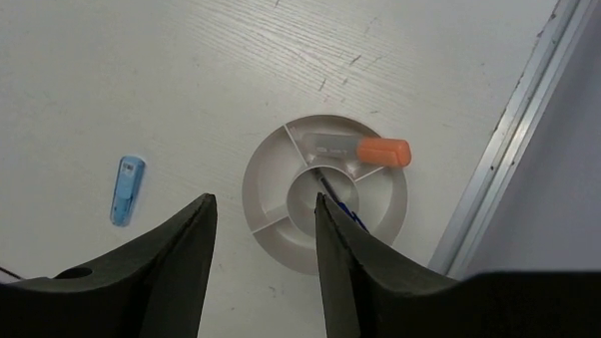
Relative to my gripper, is the orange-capped marker near (383, 152) on the left or the right? right
Fingertips to the round divided white bowl near (272, 199): how far? A rough figure will do. 27 cm
With 6 cm more along my pointing direction, would I still be short of the orange-capped marker near (383, 152)? (Y/N) Y
